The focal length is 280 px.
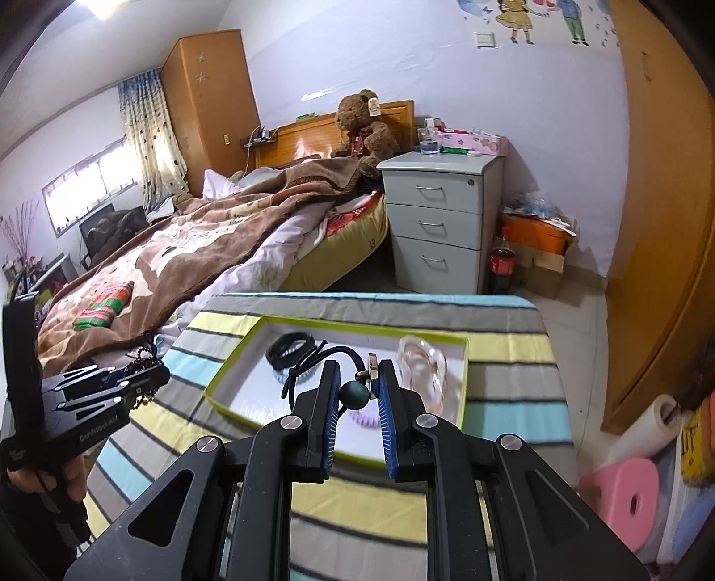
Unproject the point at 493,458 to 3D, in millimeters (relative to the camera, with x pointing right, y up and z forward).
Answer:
(41, -47, 64)

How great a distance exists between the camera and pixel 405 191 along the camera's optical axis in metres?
0.959

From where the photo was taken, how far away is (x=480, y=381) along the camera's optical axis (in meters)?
0.273

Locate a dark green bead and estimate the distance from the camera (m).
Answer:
[355,395], 0.117 m

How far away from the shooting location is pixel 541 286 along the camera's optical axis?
100.7cm

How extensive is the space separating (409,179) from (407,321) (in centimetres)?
73.1

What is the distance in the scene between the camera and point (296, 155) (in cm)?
174.0

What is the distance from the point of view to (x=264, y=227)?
36.33 inches

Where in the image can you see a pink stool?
(625, 495)

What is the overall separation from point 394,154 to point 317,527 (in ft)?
4.230

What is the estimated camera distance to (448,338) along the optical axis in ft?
0.963

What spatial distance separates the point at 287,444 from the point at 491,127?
1.387 metres

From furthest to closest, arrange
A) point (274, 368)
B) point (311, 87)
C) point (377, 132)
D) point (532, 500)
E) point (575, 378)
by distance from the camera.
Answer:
point (311, 87) > point (377, 132) > point (575, 378) > point (274, 368) > point (532, 500)

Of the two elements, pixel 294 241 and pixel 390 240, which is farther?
pixel 390 240

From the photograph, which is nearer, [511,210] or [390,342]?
[390,342]

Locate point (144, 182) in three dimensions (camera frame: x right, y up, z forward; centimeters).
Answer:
(-200.9, 112.2, 186.1)

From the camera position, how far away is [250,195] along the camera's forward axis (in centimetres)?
128.7

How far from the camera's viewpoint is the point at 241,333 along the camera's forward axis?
0.407 meters

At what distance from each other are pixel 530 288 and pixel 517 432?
1.060m
